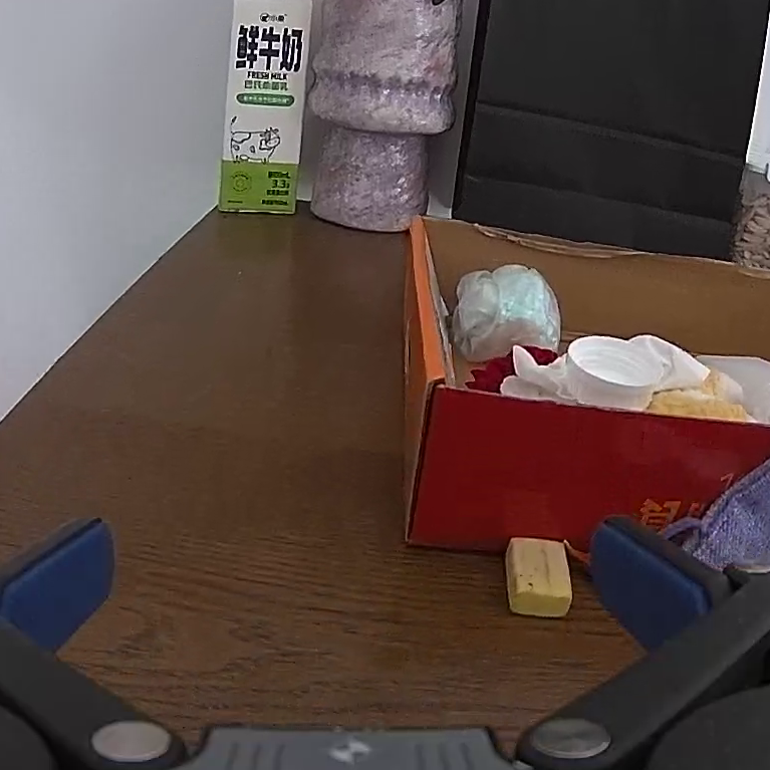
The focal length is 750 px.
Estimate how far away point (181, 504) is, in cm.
29.1
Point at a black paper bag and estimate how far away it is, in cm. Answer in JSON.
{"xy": [618, 30], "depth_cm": 58.2}
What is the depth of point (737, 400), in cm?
31.7
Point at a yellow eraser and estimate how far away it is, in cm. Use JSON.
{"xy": [535, 565], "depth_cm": 25.9}
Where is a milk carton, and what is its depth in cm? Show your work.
Pixel: (267, 84)
Endpoints: (228, 86), (305, 91)
Apparent size = √((305 − 228)² + (91 − 86)²) = 77 px
True size ≈ 6.9 cm
Depth = focal length × true size / apparent size = 750 × 6.9 / 77 = 67.2 cm
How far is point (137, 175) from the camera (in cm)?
78.8
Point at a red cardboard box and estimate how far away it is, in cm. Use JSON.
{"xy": [496, 470], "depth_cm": 26.0}
